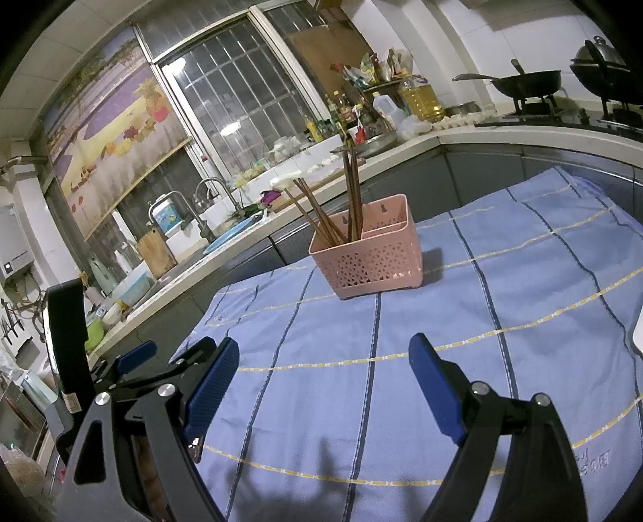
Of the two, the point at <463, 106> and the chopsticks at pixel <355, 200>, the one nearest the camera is the chopsticks at pixel <355, 200>.
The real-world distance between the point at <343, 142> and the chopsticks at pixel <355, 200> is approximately 98 centimetres.
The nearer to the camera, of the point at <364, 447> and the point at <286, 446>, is the point at <364, 447>.
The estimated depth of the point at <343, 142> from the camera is 118 centimetres.
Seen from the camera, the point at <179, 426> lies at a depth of 6 centimetres.
